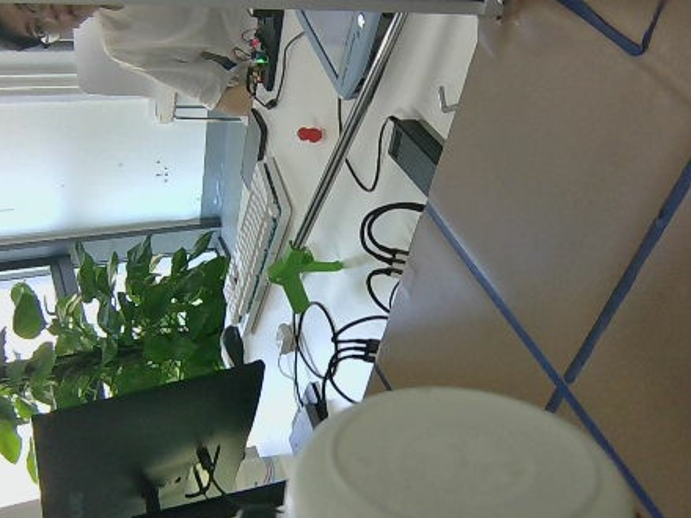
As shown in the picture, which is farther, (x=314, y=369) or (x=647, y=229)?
(x=314, y=369)

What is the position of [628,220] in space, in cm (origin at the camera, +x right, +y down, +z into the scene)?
(19.5, -2.7, 49.0)

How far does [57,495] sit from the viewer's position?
1.067 m

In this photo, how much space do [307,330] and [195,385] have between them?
0.274 m

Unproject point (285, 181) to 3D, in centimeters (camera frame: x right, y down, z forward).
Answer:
(-10.3, -13.3, 125.9)

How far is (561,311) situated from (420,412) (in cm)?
46.2

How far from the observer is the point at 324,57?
39.18 inches

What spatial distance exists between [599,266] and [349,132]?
0.426 metres

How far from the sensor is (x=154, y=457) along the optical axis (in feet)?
3.620

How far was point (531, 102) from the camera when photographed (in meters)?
0.564

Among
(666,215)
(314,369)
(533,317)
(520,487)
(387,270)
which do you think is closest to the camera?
(520,487)

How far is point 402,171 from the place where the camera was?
2.896 ft

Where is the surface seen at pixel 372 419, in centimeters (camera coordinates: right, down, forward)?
(0.5, 2.9, 12.9)

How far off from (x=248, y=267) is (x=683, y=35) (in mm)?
1072

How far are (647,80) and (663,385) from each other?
0.203 metres

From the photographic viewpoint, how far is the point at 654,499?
0.502m

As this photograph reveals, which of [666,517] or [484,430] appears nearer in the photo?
[484,430]

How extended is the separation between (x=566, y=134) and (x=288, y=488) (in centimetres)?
46.7

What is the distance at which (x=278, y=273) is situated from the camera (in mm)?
1055

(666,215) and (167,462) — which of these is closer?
(666,215)

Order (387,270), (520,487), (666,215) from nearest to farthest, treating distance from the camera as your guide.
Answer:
1. (520,487)
2. (666,215)
3. (387,270)

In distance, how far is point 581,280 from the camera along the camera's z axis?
1.772 feet

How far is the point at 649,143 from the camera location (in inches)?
18.35
